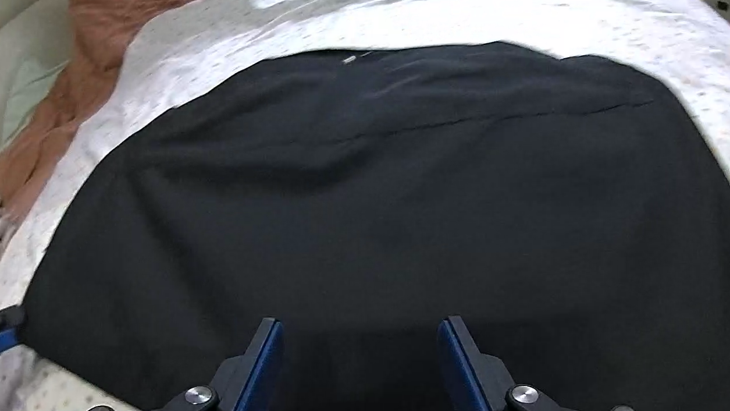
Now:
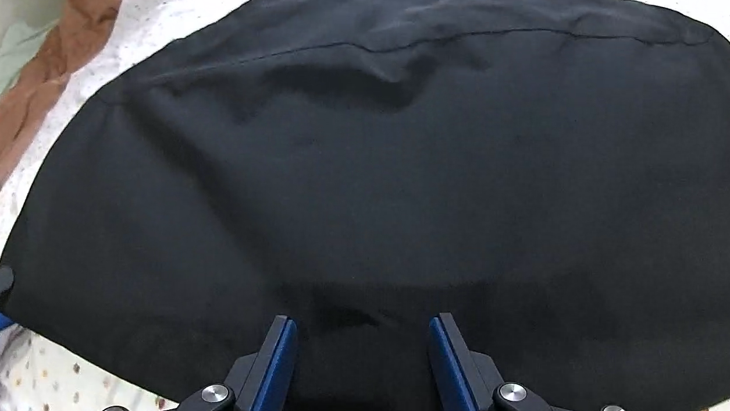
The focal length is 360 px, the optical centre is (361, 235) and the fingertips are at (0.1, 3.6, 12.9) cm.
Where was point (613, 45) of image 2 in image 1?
[547, 121]
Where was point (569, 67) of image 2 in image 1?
[505, 147]
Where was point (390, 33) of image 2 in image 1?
[340, 126]
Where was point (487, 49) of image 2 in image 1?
[423, 140]
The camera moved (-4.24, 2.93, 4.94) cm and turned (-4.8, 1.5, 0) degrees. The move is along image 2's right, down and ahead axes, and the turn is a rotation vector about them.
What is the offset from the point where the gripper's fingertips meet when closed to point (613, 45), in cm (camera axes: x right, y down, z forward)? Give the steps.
Match in image 1: (547, 121)
Lens distortion: too large to triangulate
Depth by eye ≈ 18.1 cm
Right of the camera ≈ 17.9 cm
Down from the camera ≈ -13.5 cm
From the fingertips = (right, down, depth) - fingertips = (17.9, -13.5, 18.1) - (0.1, 3.6, 12.9) = (17.8, -17.1, 5.2) cm
Between the fingers? no
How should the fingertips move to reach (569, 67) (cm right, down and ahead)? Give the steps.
Match in image 1: (505, 147)
Lens distortion: too large to triangulate
Depth by eye ≈ 17.5 cm
Right of the camera ≈ 12.8 cm
Down from the camera ≈ -10.2 cm
From the fingertips = (right, down, depth) - fingertips = (12.8, -10.2, 17.5) - (0.1, 3.6, 12.9) = (12.7, -13.8, 4.6) cm
Between the fingers? no
